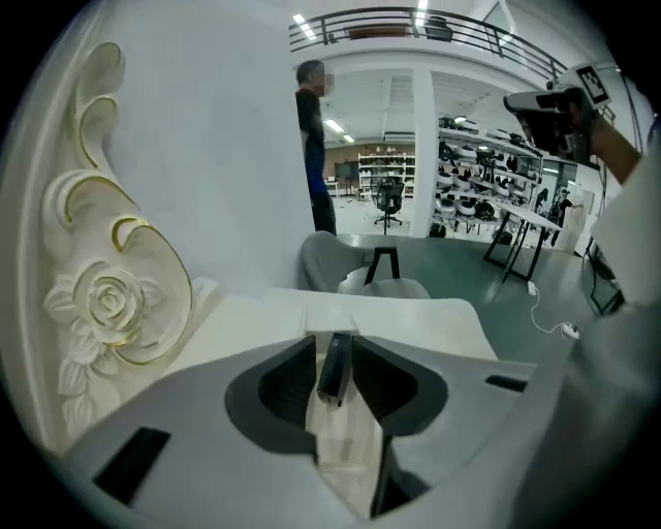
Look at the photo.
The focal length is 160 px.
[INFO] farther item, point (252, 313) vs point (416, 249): Point (416, 249)
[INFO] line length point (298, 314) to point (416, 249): 85.0 inches
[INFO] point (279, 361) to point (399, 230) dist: 135.1 inches
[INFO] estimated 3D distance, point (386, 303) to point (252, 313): 9.1 inches
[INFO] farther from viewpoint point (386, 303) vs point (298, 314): Point (386, 303)
